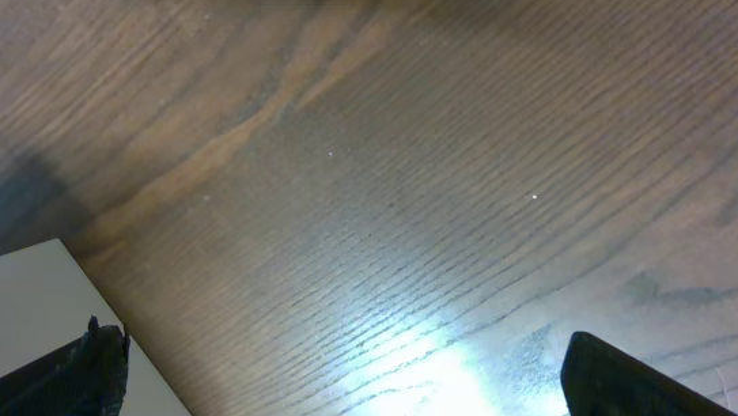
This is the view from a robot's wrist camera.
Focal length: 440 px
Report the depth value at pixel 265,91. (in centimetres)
about 24.5 cm
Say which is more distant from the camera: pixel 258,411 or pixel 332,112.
pixel 258,411
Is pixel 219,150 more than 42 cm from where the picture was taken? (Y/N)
N
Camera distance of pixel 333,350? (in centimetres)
about 27.0 cm
